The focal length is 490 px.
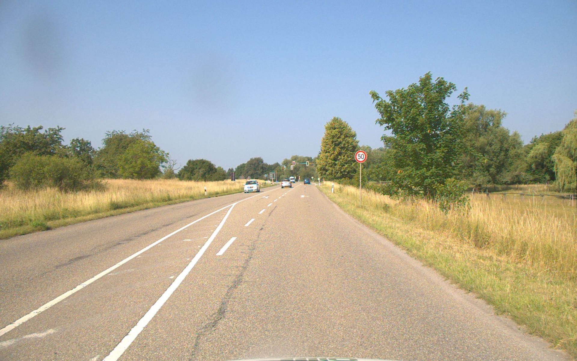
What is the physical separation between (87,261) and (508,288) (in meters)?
7.32

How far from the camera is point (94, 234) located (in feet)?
45.2

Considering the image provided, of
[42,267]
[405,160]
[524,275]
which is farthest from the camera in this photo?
[405,160]

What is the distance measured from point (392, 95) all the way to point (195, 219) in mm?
12047

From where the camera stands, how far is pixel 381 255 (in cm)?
1001

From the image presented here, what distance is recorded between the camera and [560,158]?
7118 centimetres

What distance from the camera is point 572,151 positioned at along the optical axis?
67759mm

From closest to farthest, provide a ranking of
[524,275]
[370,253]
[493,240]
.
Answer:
[524,275]
[370,253]
[493,240]

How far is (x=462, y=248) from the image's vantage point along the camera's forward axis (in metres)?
11.0

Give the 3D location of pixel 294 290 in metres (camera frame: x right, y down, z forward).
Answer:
(0.02, 1.53, 6.90)

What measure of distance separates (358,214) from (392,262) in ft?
36.0

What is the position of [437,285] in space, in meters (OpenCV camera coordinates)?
(2.16, 1.53, 7.26)

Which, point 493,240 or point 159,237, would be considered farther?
point 159,237

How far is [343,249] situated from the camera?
1078cm

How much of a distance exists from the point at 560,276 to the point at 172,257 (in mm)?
7037

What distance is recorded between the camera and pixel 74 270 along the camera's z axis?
327 inches

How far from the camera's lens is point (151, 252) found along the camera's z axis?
1033cm

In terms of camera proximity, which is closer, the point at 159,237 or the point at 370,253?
the point at 370,253

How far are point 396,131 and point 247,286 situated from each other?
1943 centimetres

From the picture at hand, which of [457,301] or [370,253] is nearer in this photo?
[457,301]

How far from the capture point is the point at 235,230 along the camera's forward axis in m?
14.6

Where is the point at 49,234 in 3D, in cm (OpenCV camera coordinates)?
(-690, 154, 1376)

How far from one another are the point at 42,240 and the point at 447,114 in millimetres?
19269
